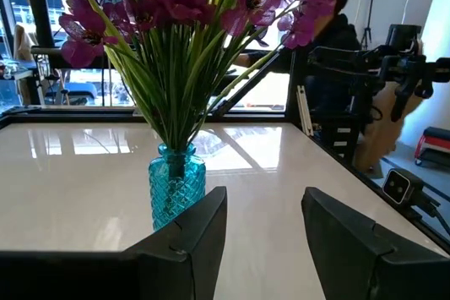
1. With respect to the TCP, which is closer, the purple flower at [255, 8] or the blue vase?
The purple flower.
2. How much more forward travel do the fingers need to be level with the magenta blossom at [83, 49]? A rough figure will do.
Roughly 3 in.
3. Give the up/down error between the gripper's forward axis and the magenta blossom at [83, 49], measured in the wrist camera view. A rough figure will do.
Up by 2 in.
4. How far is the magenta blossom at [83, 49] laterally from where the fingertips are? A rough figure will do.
Left by 4 in.
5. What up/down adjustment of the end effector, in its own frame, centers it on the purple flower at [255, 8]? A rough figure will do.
Up by 3 in.
